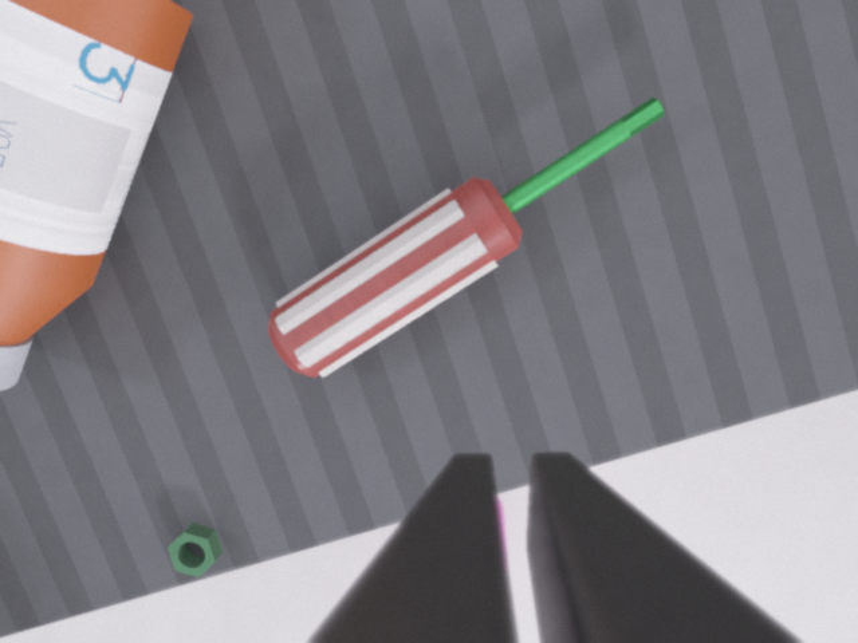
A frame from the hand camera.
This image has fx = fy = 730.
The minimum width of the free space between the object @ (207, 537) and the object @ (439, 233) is 6.1 cm.
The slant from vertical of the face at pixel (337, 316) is 85 deg.
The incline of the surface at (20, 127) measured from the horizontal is 25 deg.
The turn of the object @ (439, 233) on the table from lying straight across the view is 33 deg.
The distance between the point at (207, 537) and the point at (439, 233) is 11.6 cm.
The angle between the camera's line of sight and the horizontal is 79 deg.
